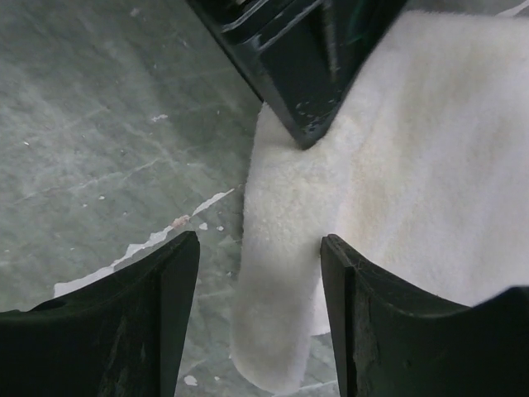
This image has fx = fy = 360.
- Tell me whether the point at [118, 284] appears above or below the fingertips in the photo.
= below
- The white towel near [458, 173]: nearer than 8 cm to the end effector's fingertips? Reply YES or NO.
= NO
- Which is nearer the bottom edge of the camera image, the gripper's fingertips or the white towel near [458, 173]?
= the gripper's fingertips
